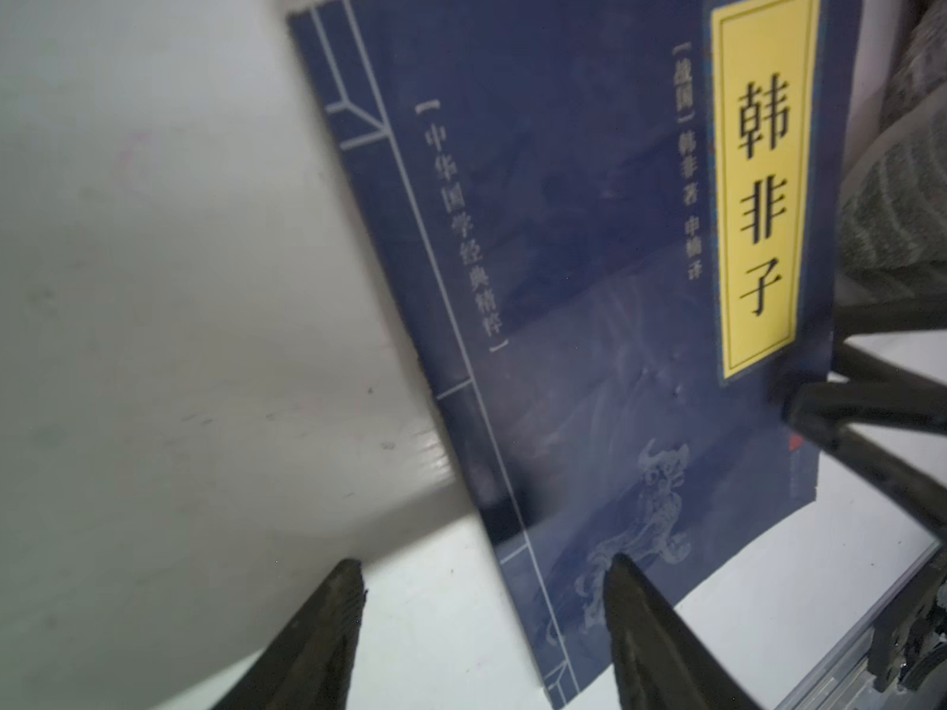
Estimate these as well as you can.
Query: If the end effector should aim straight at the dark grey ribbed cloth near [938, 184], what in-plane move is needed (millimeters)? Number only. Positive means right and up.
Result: (+171, +73)
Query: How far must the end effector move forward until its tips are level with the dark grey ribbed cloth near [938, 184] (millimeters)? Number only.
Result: 98
